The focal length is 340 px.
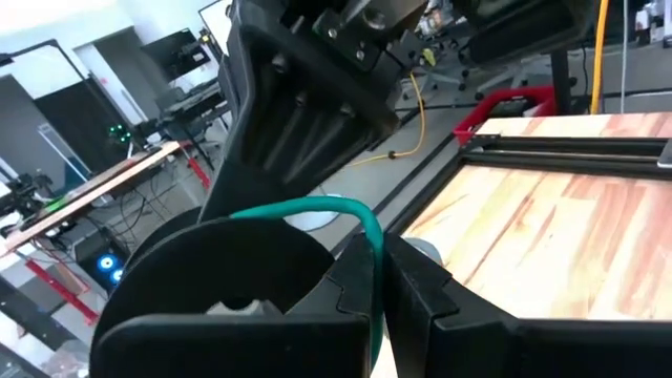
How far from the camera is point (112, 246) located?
248.9cm

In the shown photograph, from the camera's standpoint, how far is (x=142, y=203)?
10.238ft

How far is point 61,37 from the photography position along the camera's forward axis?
11.022 feet

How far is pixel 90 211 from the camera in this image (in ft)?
9.379

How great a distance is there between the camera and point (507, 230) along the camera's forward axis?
478 mm

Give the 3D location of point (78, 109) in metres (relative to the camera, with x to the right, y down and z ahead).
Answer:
(-2.576, -0.817, 3.317)

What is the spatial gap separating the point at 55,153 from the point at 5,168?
0.394 meters

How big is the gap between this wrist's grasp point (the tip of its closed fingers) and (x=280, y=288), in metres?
0.030

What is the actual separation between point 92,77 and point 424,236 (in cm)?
412.1

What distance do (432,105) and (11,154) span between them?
13.221ft

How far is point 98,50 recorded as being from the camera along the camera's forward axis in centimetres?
343.8

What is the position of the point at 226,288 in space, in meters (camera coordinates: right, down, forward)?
(-0.032, 0.027, 0.096)

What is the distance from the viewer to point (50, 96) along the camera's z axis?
10.573 feet

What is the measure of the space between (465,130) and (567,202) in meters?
1.786

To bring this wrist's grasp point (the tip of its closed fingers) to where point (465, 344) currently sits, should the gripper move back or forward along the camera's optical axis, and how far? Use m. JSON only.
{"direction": "back", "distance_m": 0.063}

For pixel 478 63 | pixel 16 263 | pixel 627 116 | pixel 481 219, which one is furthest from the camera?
pixel 16 263

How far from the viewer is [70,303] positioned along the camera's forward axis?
2.721 m

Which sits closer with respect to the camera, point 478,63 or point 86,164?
point 478,63

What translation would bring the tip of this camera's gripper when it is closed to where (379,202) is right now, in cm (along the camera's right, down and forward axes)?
(25.5, 4.4, 213.4)

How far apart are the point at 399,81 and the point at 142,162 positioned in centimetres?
310.0

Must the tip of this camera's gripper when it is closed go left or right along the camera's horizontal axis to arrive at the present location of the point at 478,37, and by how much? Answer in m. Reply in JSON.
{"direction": "right", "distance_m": 0.026}

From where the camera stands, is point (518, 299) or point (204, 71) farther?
point (204, 71)

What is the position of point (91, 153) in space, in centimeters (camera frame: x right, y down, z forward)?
(-249.9, -39.1, 339.9)

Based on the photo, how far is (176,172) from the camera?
3.298 meters

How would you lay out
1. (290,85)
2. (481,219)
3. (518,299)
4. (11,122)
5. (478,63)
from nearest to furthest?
(478,63) → (290,85) → (518,299) → (481,219) → (11,122)

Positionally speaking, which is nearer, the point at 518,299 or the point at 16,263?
the point at 518,299

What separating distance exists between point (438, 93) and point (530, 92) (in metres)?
1.364
